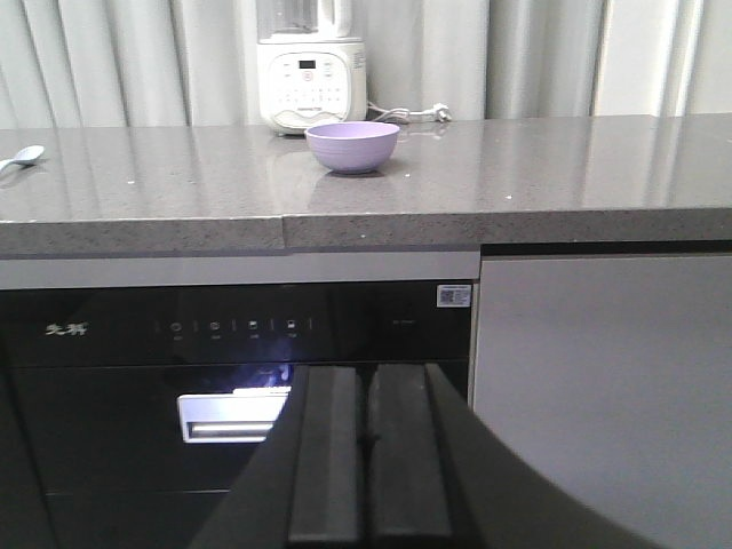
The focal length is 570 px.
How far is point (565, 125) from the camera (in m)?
1.126
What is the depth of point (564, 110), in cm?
122.9
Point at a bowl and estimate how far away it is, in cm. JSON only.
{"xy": [349, 148], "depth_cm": 75.4}
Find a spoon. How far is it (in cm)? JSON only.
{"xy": [26, 157], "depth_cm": 89.1}
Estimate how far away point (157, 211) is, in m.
0.665
